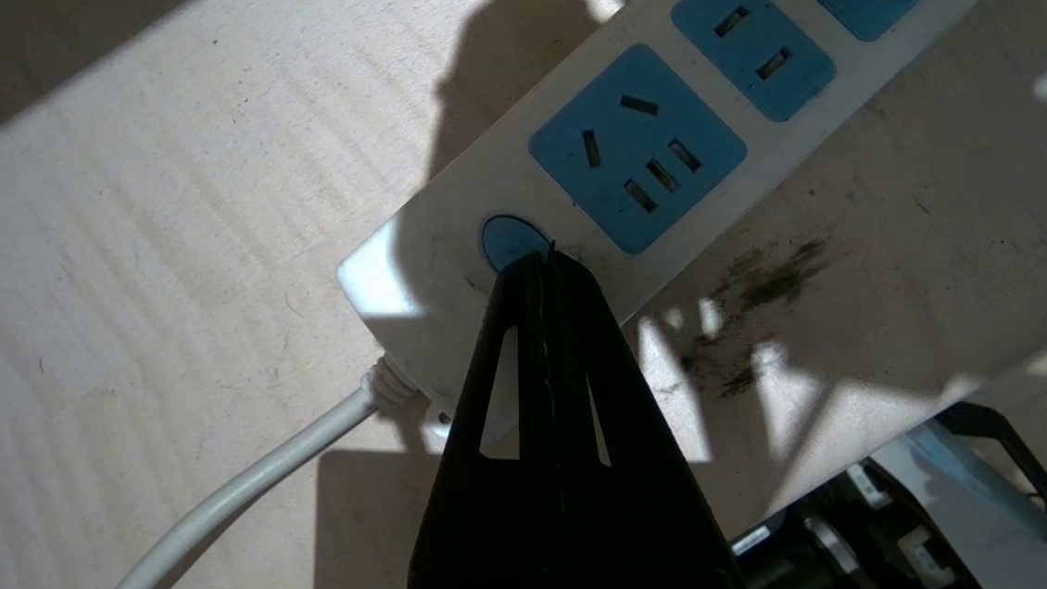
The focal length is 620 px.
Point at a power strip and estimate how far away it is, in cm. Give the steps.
Position in the image: (754, 45)
Edges: (592, 35), (750, 209)
Span in pixels = √((750 - 592)² + (209 - 35)²) = 235 px
Real span ≈ 5.5 cm
Distance from the camera = focal length · real span / span in pixels = 620 · 5.5 / 235 = 14.5 cm
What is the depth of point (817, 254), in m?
0.181
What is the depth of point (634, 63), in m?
0.145
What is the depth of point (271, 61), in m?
0.197
